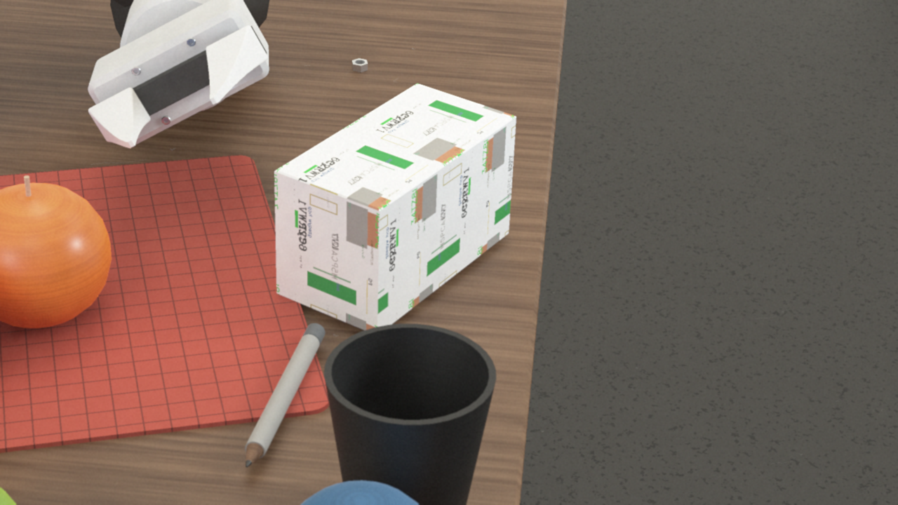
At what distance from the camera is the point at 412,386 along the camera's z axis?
735 millimetres

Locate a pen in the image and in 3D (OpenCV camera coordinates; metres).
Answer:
[283, 393], at (-0.077, 0.066, 0.789)

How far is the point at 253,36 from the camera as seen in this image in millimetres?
911

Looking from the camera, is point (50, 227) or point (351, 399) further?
point (50, 227)

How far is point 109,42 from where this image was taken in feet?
3.717

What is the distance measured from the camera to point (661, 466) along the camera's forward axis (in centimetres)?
182.2

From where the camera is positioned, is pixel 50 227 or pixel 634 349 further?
pixel 634 349

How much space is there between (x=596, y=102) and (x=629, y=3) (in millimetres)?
387

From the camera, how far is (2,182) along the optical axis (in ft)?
3.162

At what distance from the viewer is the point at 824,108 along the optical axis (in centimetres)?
256.8

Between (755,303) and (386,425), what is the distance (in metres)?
1.489

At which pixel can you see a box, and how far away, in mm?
(393,205), 818 mm

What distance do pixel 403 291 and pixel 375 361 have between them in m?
0.133

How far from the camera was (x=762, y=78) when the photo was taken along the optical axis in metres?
2.648

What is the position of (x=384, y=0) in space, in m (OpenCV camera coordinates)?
(-0.046, -0.180, 1.210)

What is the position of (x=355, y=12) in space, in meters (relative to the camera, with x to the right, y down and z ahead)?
(-0.066, -0.168, 1.190)

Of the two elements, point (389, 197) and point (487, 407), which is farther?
point (389, 197)

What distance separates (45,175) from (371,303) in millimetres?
244

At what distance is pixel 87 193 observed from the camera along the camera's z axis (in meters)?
0.957
